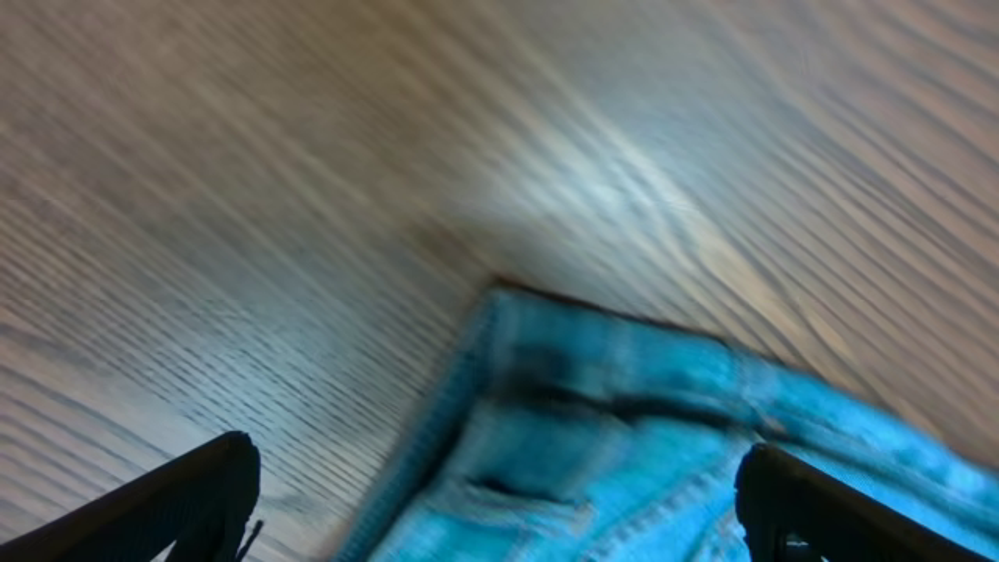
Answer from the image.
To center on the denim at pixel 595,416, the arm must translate right.
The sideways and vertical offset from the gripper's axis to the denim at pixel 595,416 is 33 mm right and 47 mm down.
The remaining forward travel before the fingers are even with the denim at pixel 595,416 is 68 mm.
